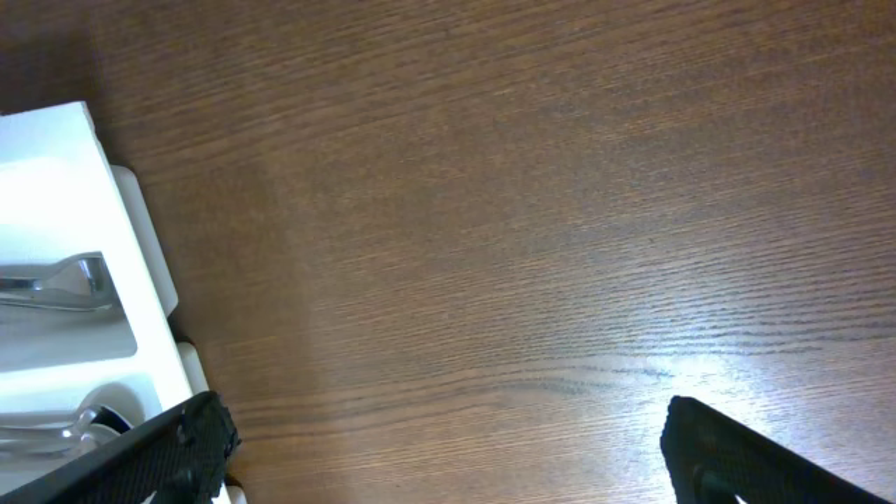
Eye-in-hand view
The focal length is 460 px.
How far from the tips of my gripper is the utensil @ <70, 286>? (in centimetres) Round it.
27 centimeters

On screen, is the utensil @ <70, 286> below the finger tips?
no

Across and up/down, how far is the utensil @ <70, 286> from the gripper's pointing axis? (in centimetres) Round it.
22 centimeters left, 6 centimeters down

